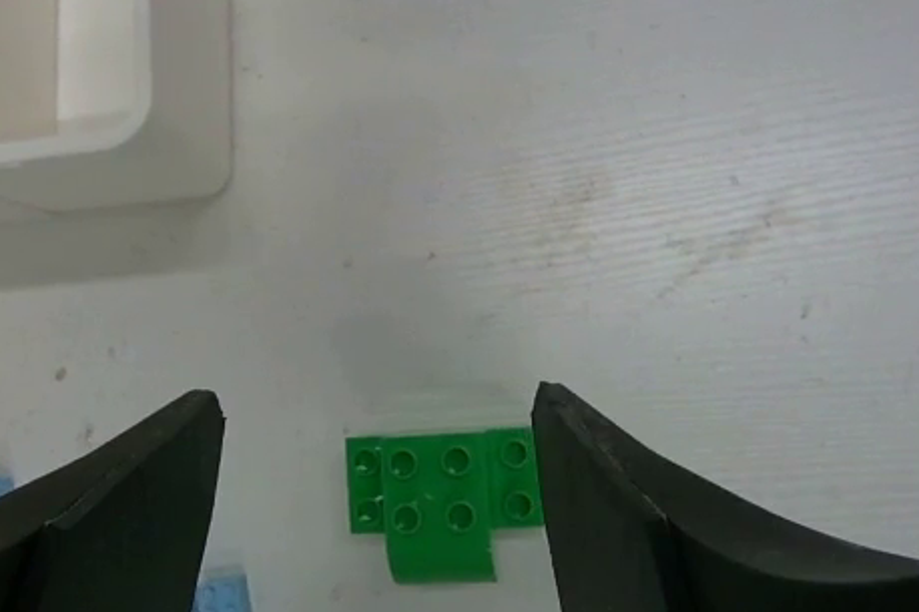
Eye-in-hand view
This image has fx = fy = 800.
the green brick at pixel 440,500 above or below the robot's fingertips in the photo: Below.
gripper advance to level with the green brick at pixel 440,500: 2.5 cm.
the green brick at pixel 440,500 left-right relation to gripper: Right.
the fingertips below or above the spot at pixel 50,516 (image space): Above.
